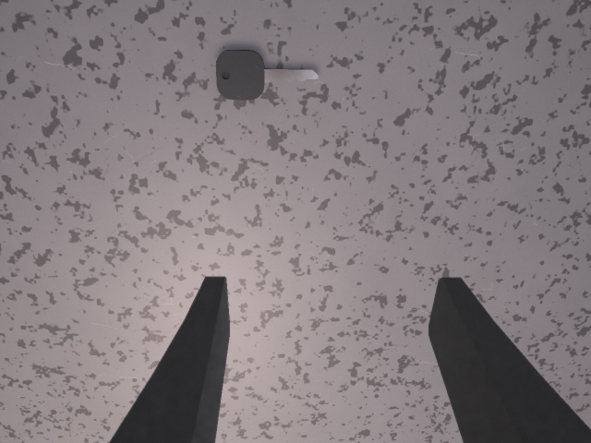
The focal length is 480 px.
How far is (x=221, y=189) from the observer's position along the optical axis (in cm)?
27.5

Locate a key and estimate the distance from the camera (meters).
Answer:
[251, 75], 0.245 meters

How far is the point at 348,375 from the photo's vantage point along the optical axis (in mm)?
342

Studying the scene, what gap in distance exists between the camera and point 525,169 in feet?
0.916

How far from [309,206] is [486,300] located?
14.0 centimetres

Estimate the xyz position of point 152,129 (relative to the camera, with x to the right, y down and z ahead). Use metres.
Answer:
(-0.077, -0.050, 0.258)

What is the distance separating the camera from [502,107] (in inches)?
10.33

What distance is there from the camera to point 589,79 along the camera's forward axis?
25.8 centimetres

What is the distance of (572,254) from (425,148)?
0.419 ft

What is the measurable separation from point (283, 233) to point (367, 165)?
65mm

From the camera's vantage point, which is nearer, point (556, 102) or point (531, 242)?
point (556, 102)

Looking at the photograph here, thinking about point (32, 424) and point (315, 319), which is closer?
point (315, 319)

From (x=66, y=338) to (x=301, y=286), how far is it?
0.523 feet

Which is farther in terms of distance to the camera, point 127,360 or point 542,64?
point 127,360

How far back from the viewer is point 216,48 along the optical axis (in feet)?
0.791

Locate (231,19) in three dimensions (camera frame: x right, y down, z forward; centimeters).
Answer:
(-3.2, -10.0, 23.6)

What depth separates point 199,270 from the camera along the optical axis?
29.8cm

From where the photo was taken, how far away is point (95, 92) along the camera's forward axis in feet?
0.812
